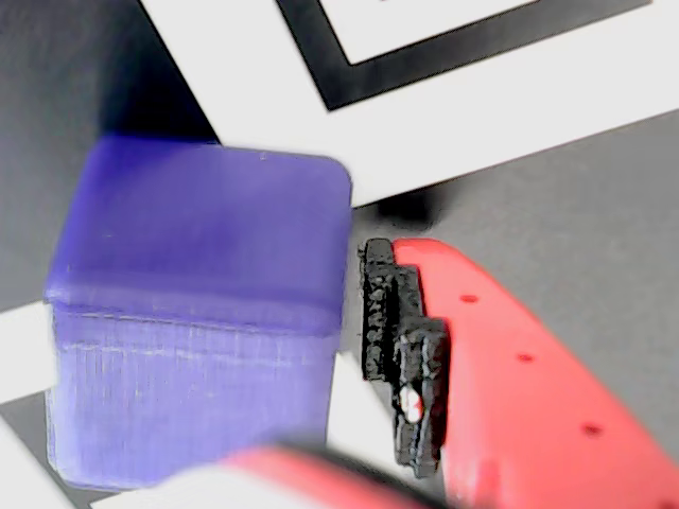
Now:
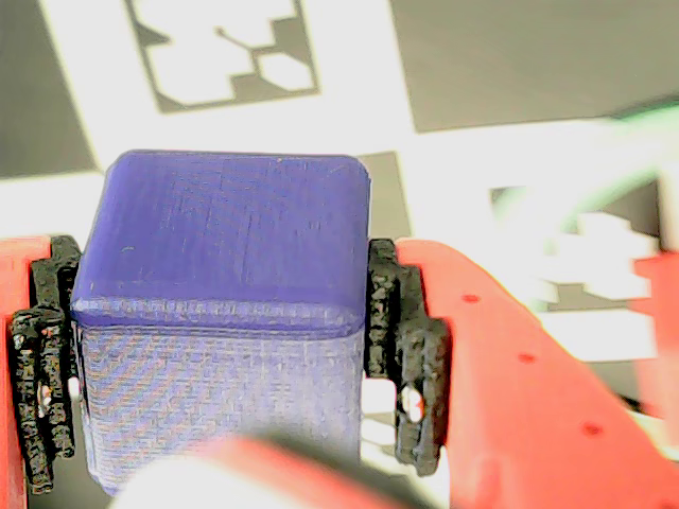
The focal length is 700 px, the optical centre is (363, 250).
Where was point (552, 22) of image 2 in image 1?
out of view
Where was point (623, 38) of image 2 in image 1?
out of view
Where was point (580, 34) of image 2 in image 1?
out of view
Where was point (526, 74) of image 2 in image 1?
out of view
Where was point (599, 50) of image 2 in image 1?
out of view
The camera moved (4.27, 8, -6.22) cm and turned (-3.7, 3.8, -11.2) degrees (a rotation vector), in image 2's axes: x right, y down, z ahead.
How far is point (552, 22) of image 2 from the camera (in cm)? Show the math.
In image 1: out of view, so can't triangulate
Depth ≈ 28.0 cm
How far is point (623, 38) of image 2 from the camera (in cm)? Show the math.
In image 1: out of view, so can't triangulate
Depth ≈ 28.0 cm
